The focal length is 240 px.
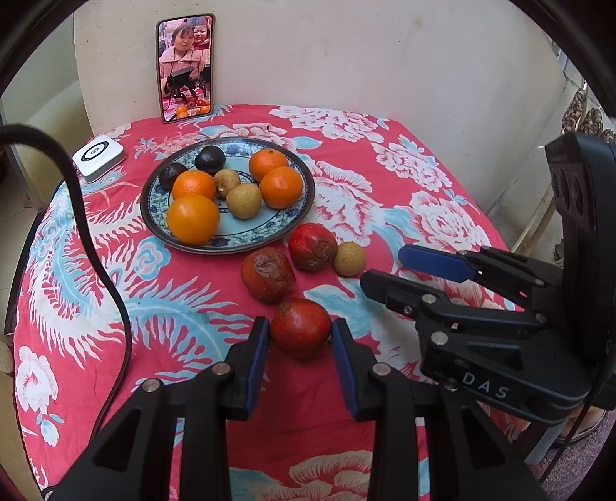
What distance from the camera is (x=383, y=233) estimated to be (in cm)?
19.5

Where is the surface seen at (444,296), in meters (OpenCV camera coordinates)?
(0.072, 0.016, 0.099)

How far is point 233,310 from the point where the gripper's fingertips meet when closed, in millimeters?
40

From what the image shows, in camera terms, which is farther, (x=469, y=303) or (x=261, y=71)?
(x=261, y=71)

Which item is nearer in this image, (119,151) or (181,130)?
(119,151)

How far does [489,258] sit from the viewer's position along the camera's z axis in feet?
0.388

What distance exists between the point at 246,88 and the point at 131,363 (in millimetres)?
361

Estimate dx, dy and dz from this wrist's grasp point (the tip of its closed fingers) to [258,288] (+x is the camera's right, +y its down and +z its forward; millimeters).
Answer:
(-22, -21, 0)

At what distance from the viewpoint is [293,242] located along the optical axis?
148 millimetres

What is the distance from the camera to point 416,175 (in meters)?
0.270

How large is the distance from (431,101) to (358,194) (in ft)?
1.178

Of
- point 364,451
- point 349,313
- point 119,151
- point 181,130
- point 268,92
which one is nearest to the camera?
point 364,451

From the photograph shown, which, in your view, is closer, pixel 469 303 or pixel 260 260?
pixel 260 260

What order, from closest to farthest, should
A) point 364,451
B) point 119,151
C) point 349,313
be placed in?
point 364,451, point 349,313, point 119,151

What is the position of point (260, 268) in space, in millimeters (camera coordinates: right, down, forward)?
(-21, 3, 129)

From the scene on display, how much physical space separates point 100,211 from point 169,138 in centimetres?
13.0

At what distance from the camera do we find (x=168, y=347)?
0.392ft

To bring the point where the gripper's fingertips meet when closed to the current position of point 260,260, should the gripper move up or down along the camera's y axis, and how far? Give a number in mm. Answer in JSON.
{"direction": "up", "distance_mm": 36}

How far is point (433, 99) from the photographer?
33.6 cm

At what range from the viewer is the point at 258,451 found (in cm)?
9.7

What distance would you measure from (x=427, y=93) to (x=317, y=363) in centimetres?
50.5

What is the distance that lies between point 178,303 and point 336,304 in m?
0.103

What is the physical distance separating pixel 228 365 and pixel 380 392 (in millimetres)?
55

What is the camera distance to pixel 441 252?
0.140 meters

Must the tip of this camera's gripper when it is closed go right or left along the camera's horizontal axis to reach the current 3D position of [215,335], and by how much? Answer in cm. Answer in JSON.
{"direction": "left", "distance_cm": 4.8}

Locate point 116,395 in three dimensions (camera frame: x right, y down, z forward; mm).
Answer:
(-111, 81, 95)

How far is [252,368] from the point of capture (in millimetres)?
81
